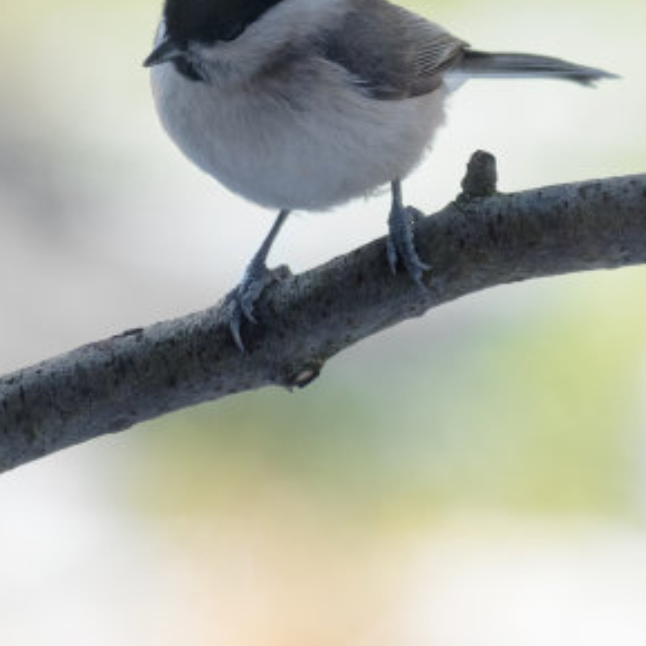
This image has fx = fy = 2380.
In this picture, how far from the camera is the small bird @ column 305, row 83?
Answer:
Its depth is about 44.8 centimeters.
